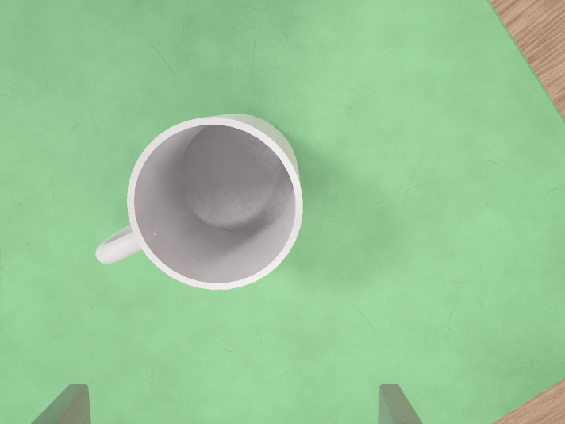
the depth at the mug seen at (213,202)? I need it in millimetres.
I'd estimate 297 mm.
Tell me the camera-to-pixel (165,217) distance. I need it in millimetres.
249 mm.
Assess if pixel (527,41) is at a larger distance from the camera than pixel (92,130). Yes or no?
Yes
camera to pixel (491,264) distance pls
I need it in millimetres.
Maybe 308 mm.
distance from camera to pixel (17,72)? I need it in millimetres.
I'd say 286 mm.
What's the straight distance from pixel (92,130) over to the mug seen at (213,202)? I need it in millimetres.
Around 85 mm.
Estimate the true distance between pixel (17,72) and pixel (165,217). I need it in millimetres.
They're about 134 mm apart.
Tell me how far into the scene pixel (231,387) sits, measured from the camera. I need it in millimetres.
That's 329 mm.
